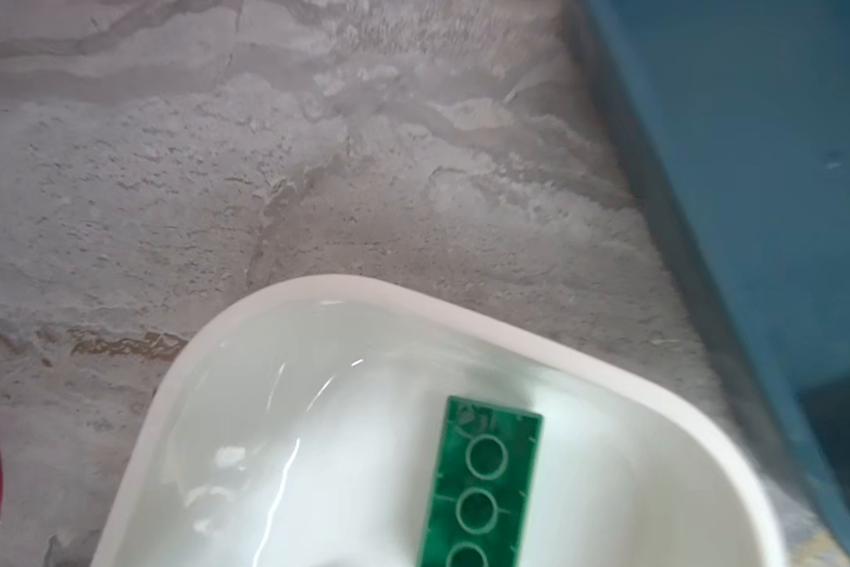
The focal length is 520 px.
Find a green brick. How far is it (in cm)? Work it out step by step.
Pixel: (489, 443)
Endpoints: (429, 505), (522, 522)
Apparent size = √((522 - 429)² + (522 - 505)²) = 95 px
Real size ≈ 3.0 cm
Distance = focal length × real size / apparent size = 520 × 3.0 / 95 = 16.4 cm
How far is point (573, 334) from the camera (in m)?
0.192
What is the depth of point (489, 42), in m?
0.201
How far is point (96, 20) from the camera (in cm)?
21.1
